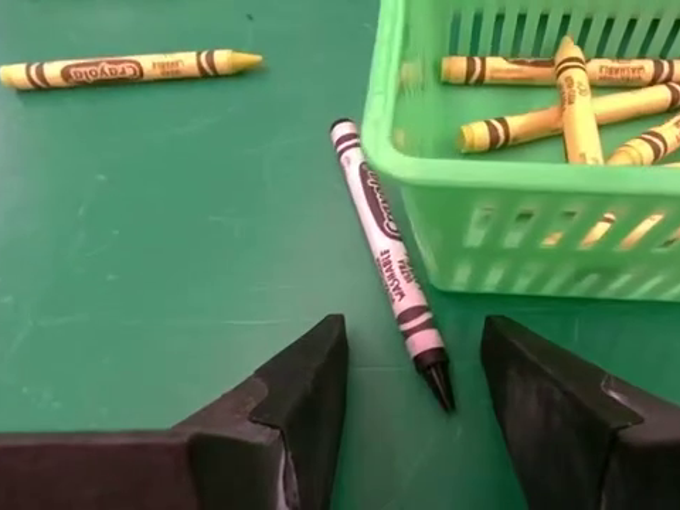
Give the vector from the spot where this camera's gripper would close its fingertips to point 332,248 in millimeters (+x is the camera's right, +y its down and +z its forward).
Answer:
(-20, -22, 20)

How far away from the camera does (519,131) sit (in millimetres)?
134

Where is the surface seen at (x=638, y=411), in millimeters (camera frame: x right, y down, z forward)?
(41, 21, 59)

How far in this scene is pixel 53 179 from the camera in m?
0.15

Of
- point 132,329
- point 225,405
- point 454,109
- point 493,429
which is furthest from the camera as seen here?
point 454,109

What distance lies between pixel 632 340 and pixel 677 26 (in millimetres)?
109

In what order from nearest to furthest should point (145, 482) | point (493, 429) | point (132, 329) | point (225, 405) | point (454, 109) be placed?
point (145, 482), point (225, 405), point (493, 429), point (132, 329), point (454, 109)

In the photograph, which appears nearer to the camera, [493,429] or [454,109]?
[493,429]

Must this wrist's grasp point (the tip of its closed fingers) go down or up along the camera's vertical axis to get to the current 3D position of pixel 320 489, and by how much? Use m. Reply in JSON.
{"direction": "down", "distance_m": 0.020}

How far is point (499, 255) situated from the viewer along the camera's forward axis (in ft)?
0.31

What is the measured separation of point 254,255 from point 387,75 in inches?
2.64

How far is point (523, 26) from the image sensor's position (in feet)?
0.48

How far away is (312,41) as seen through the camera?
17.4 cm

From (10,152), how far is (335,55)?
11.4 cm

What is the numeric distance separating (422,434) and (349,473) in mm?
18

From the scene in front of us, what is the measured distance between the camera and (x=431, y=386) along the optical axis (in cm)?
10.5

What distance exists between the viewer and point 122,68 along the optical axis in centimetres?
16.2

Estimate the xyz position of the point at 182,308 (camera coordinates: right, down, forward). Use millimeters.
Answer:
(-41, 14, 124)

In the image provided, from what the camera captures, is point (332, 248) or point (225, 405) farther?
point (332, 248)

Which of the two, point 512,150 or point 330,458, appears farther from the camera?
point 512,150

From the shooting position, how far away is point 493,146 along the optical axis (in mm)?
135

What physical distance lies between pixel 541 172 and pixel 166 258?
10.2cm

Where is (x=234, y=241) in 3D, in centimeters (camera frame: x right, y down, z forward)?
(-3.0, -0.4, 13.3)

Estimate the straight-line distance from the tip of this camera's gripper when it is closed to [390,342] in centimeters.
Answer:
0.8

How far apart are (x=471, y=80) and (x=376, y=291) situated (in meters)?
0.08

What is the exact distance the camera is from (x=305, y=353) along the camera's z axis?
84mm

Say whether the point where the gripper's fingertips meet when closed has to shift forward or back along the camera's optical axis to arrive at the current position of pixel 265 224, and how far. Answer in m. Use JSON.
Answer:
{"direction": "forward", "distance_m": 0.026}
